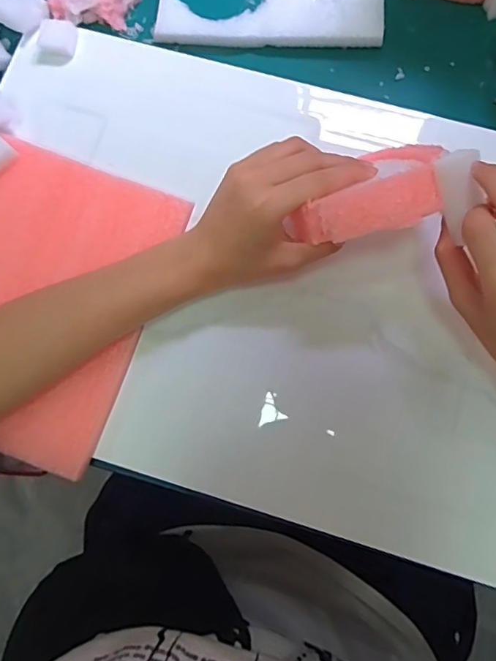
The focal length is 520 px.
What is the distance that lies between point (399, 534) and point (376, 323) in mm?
133

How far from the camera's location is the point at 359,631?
0.466 meters

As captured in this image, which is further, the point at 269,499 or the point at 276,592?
the point at 276,592

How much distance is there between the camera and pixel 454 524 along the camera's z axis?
338mm

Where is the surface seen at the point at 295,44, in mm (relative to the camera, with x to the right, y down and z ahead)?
(37, -225, 382)

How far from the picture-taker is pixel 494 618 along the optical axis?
3.319 feet

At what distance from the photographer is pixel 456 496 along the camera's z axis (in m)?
0.340

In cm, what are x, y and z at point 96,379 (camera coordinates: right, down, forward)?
(-9.7, 3.0, 35.1)

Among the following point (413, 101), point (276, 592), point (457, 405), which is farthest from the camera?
point (276, 592)

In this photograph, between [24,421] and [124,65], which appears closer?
[24,421]

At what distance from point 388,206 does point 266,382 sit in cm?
15.6

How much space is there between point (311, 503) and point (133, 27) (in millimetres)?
385

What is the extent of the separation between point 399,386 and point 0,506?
1046 millimetres

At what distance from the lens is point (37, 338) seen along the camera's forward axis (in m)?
0.321

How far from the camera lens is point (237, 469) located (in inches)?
14.62

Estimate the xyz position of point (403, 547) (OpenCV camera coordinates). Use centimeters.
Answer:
(9.8, 13.4, 33.8)

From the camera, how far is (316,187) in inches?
11.18

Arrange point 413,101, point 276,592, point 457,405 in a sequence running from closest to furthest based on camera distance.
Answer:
1. point 457,405
2. point 413,101
3. point 276,592

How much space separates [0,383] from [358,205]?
23.0 cm

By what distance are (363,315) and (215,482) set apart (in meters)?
0.152

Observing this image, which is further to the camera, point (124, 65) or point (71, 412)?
point (124, 65)

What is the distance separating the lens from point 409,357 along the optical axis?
346 mm

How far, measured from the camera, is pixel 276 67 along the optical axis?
15.29 inches
